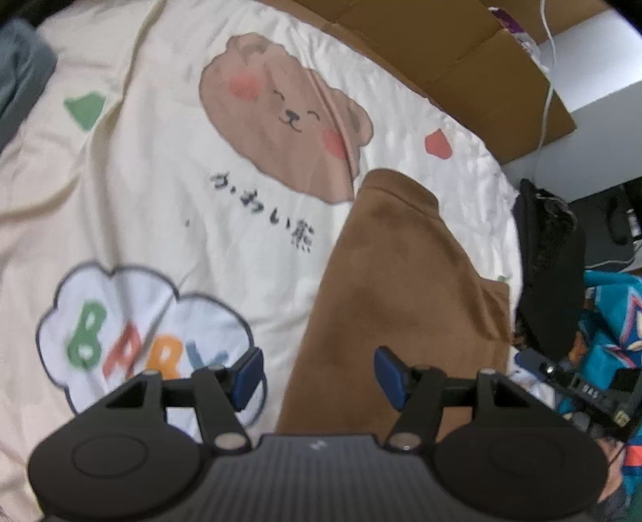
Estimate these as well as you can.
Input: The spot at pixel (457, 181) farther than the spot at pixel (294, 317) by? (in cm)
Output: By about 15.2 cm.
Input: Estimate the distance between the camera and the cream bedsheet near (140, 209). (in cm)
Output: Estimated at 18.4 cm.
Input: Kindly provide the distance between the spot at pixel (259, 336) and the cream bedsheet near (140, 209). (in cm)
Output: Looks like 12.9 cm.
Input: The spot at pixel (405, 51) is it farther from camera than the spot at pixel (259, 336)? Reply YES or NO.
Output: YES.
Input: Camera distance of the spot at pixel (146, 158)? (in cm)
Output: Roughly 18.8 cm.
